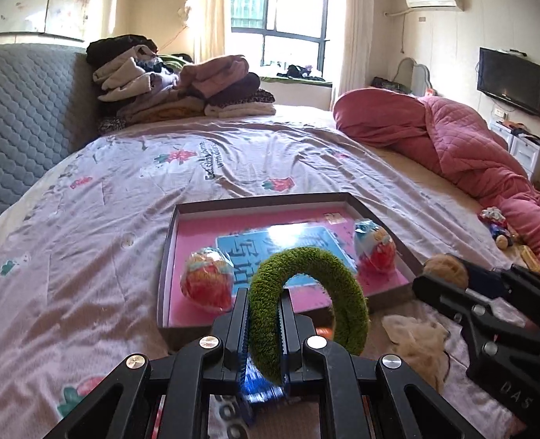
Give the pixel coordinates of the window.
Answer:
(277,24)

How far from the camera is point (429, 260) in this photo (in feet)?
0.425

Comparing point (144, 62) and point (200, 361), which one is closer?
point (200, 361)

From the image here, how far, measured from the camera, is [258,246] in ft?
1.075

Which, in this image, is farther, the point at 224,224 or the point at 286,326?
the point at 224,224

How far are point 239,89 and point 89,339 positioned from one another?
1.234 metres

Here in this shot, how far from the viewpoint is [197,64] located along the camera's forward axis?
40.93 inches

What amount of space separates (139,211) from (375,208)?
17.42 inches

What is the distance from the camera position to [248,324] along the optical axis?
96mm

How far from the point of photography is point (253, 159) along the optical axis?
0.605 meters

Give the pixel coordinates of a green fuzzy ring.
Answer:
(308, 301)

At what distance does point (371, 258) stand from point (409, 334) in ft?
0.410

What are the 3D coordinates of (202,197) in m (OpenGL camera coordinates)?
(-0.126, 0.041, -0.435)

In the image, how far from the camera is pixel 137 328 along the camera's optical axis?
0.204 meters

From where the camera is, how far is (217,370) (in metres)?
0.068

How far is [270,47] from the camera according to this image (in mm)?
2845

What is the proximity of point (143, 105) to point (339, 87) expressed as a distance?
241.8cm

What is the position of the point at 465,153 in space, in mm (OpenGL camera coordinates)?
(613, 218, -553)

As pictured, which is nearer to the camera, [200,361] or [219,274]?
[200,361]
